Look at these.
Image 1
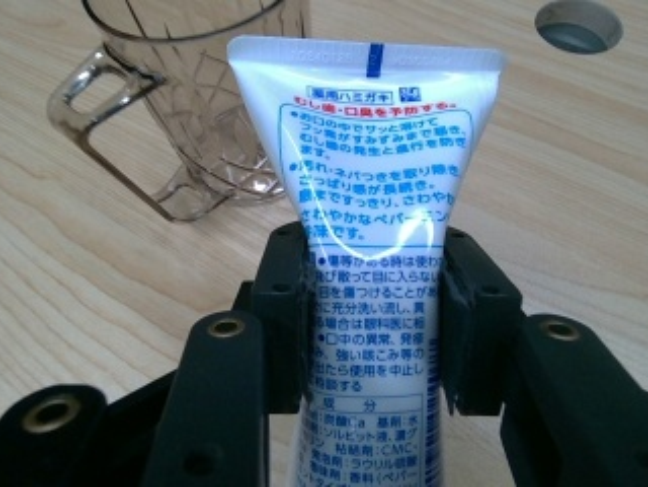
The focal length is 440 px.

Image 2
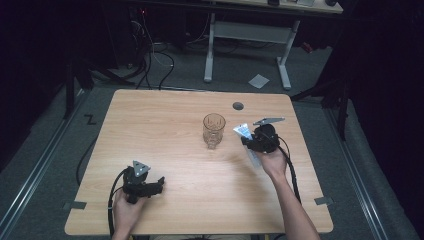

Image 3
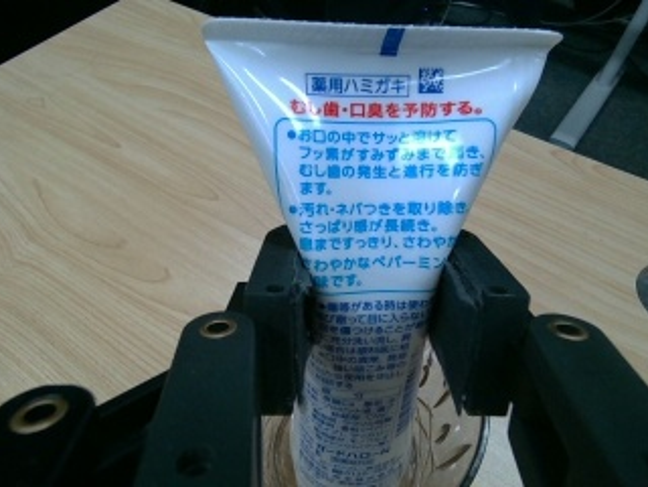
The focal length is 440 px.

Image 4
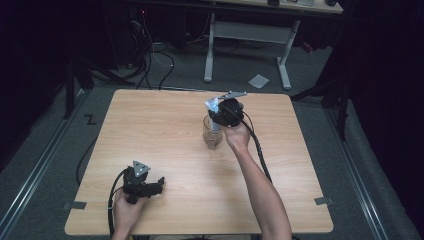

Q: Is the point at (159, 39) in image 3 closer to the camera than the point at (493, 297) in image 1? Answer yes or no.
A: no
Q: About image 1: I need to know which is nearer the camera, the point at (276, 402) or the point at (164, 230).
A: point at (276, 402)
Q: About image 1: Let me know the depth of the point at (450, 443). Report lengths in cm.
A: 16.8
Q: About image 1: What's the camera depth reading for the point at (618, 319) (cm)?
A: 18.3
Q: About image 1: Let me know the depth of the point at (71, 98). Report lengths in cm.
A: 14.7
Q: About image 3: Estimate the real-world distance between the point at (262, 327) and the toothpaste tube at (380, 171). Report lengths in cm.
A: 3.5
